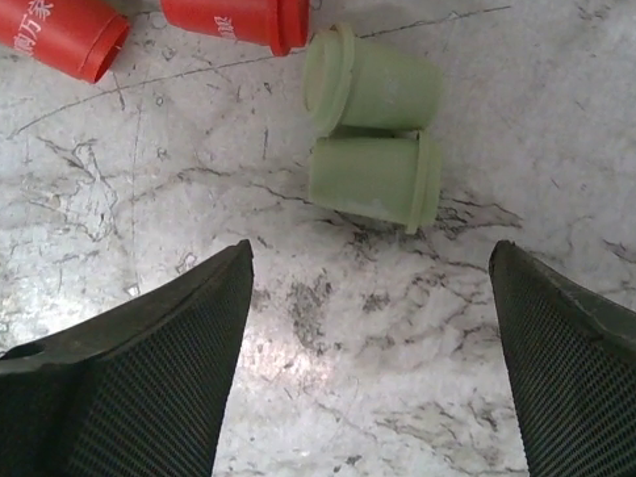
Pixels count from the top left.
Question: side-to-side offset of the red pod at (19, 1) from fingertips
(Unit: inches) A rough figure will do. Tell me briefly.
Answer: 4 in to the left or so.

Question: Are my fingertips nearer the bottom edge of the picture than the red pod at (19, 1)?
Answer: Yes.

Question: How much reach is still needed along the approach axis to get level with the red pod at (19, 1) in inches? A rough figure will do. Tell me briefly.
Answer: Approx. 2 in.

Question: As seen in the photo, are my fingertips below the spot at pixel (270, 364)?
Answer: No.

